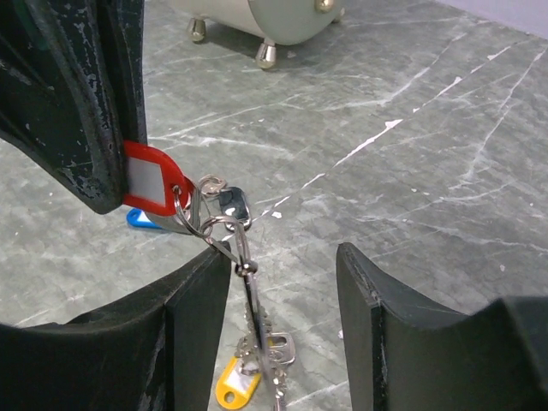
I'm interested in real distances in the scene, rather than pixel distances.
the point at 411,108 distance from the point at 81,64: 14.5 inches
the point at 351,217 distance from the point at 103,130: 9.3 inches
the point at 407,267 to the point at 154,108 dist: 12.4 inches
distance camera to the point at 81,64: 3.3 inches
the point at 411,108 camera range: 15.3 inches
